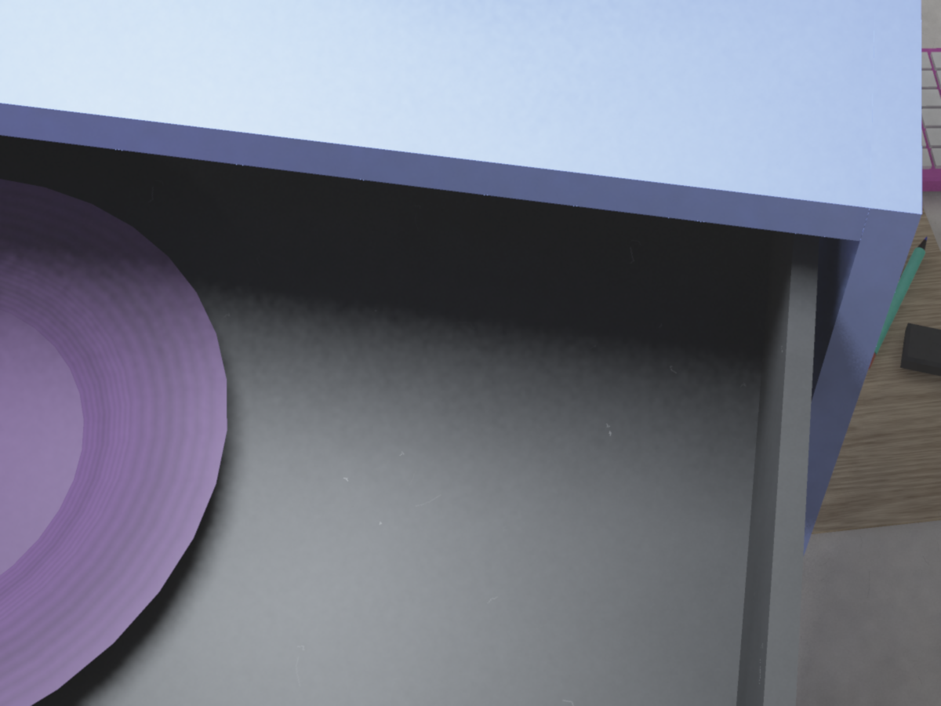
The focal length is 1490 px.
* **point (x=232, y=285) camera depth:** 54.6 cm
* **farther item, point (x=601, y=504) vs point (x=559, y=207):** Point (x=559, y=207)
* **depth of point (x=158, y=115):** 45.7 cm
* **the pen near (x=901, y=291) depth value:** 95.0 cm
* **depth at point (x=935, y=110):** 103.2 cm
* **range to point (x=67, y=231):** 54.6 cm
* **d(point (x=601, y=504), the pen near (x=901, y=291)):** 52.3 cm
